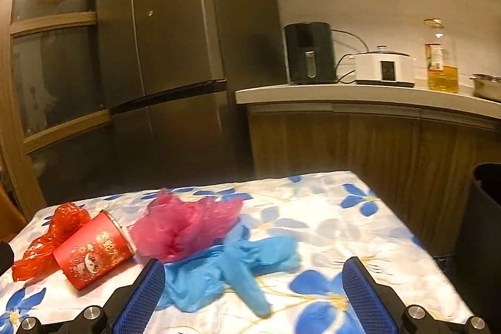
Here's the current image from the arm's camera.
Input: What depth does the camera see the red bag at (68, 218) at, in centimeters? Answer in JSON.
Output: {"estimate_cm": 23}
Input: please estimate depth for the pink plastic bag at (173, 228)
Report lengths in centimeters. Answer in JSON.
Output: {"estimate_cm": 21}
